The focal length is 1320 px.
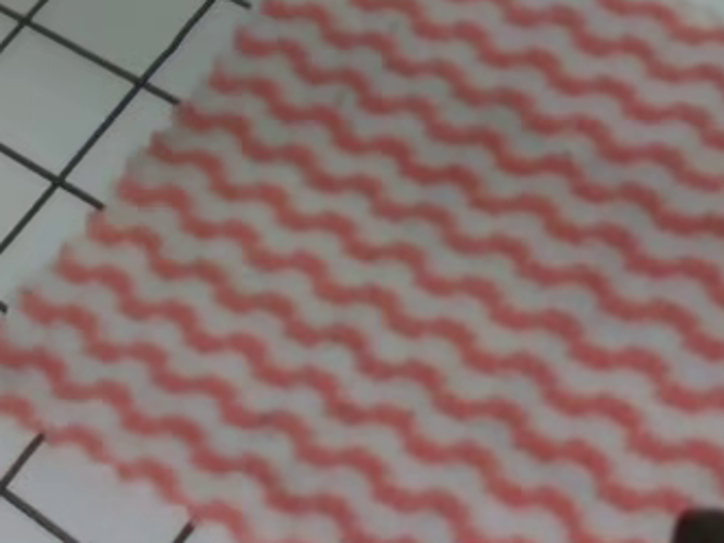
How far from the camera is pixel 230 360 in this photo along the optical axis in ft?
1.141

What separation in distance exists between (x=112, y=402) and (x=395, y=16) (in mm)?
141

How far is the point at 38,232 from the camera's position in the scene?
37.5 centimetres

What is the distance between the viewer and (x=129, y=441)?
0.339 m

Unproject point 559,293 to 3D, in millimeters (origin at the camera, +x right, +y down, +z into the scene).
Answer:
(50, 6, 348)

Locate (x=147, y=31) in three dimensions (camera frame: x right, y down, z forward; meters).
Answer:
(-0.066, -0.074, 0.406)

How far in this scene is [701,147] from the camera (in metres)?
0.365

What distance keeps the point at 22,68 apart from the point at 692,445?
22.4cm

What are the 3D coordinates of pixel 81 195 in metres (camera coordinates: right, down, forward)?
(-0.081, -0.022, 0.380)

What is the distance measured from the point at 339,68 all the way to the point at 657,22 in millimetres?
90

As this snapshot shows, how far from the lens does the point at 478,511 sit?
0.324 m

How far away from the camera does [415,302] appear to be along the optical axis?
35.1 cm

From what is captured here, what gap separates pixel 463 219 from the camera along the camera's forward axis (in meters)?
0.359

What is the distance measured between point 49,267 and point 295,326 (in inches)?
2.90

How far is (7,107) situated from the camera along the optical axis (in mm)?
397

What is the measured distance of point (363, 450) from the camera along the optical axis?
33.3 cm

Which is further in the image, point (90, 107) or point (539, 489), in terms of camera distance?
point (90, 107)

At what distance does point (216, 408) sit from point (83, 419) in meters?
0.035

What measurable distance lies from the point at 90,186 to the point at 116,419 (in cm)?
7.6
